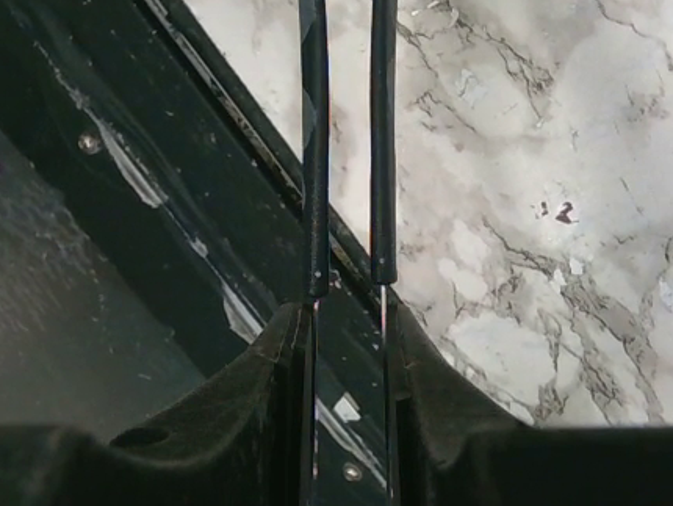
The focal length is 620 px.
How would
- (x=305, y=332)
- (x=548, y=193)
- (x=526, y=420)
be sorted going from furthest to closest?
1. (x=526, y=420)
2. (x=548, y=193)
3. (x=305, y=332)

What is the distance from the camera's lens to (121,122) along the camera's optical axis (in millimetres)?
327

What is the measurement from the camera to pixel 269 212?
0.318 m

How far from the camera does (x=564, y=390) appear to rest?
0.296m

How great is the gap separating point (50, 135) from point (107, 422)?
208 mm

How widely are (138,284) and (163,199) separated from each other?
63mm

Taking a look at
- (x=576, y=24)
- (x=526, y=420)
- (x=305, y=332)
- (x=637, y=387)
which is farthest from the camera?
(x=526, y=420)

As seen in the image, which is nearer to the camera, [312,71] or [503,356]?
[312,71]

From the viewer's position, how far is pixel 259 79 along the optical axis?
28.7 centimetres

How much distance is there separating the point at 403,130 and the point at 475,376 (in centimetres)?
13.2

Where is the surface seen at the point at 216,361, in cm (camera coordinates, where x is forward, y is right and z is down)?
(37.5, -7.1, 6.5)

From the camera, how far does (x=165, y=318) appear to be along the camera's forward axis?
1.237ft

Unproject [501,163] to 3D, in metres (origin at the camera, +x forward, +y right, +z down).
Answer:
(0.260, 0.071, -0.039)

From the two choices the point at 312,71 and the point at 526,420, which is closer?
the point at 312,71

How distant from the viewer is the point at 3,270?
0.415 meters

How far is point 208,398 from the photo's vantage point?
0.090m

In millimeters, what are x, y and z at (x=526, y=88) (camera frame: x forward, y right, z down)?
(243, 77, -67)

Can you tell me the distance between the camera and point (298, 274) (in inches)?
12.91

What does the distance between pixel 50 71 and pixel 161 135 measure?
0.070 metres

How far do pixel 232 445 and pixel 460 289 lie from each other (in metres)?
0.237

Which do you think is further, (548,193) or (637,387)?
(637,387)

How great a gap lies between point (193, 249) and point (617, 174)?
0.221m

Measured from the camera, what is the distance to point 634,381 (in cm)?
28.0
